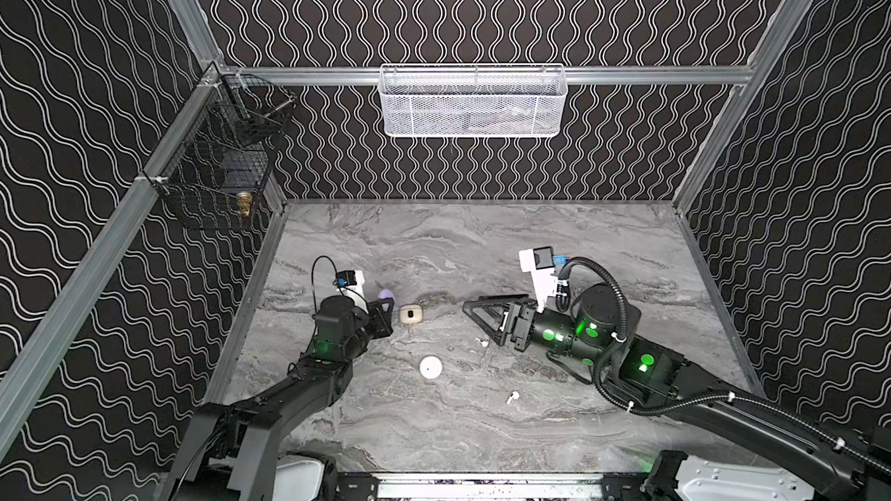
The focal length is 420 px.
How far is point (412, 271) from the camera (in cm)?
108.0
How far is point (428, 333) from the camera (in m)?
0.976
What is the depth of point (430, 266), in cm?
109.3
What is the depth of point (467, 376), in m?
0.909
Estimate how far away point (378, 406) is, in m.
0.875
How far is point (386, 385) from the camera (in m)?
0.894
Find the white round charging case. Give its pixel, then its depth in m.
(430, 367), 0.901 m
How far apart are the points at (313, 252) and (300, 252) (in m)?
0.035
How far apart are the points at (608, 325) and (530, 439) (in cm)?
44.1
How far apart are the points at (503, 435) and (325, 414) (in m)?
0.361
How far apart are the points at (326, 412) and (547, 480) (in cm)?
45.1
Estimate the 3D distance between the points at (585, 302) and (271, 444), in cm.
38.8
